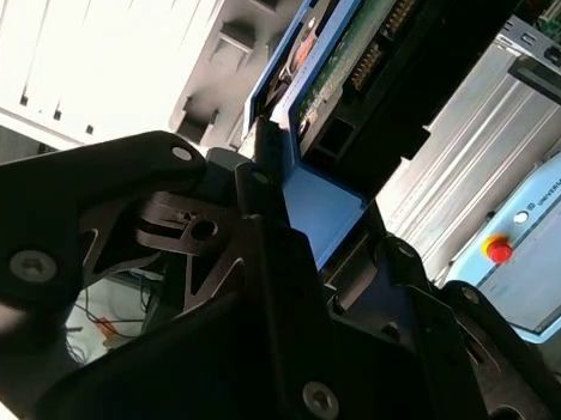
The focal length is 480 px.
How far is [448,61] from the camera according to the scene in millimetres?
117

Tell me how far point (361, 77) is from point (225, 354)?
0.273ft

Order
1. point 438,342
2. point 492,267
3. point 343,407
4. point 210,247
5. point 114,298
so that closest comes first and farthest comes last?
1. point 343,407
2. point 438,342
3. point 210,247
4. point 492,267
5. point 114,298

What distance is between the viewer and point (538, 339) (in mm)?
721

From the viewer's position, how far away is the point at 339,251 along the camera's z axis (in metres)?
0.14

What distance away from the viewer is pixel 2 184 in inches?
3.08

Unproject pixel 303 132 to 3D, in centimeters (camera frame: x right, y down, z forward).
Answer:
(0.7, -2.3, 14.0)

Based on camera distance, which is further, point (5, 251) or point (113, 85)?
point (113, 85)

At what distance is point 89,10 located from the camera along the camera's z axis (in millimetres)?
496

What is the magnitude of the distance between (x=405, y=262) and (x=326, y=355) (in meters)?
0.06

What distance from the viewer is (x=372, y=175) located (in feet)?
0.43

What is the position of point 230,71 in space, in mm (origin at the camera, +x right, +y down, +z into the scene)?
(-55, -154, 523)

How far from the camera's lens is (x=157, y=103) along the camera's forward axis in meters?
0.55

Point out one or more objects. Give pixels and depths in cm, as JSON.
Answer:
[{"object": "disk", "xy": [371, 31], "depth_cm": 12.5}]

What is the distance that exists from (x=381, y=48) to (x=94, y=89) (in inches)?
19.47

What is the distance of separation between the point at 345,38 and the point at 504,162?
522 mm

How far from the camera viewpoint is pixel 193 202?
10.5 centimetres

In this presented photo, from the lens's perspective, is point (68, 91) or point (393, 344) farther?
point (68, 91)
